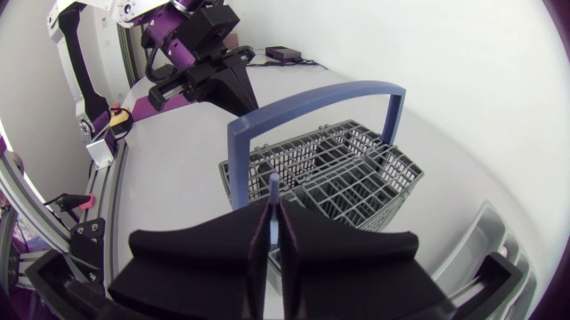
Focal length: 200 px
How far is the spot at pixel (328, 153) from where the picture was taken in cm? Just the number.
24.0

What's the depth to the spot at pixel (164, 185) in cm? Just the number.
35.6

What's the distance to the spot at pixel (336, 211) from the camera position in cm? Just the number.
18.3

distance from camera to the spot at pixel (407, 10) in cm? Just the number.
45.5

I'd like the distance from the camera to the spot at pixel (313, 43). [cm] Just the number.
98.3

If I drew a straight line from the spot at pixel (164, 185) to the spot at pixel (407, 10), how long would it be in cm? Just the number.
86.8

Between the spot at pixel (374, 60) and the spot at pixel (328, 153), what's the distance in cm? Just the number.
66.0

Need to know the nearer one: the spot at pixel (374, 60) or the spot at pixel (155, 106).
spot at pixel (155, 106)

